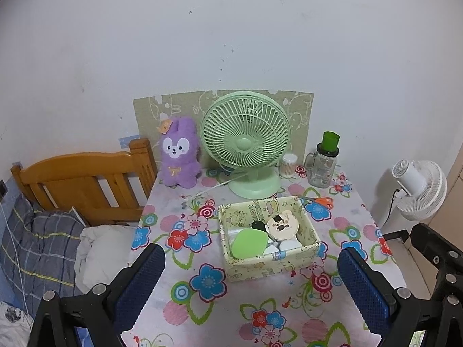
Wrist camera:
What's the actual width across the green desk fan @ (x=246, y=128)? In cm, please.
I'd put it at 21.4 centimetres.
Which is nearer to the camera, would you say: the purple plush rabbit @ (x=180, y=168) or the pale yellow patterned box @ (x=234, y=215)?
The closer one is the pale yellow patterned box.
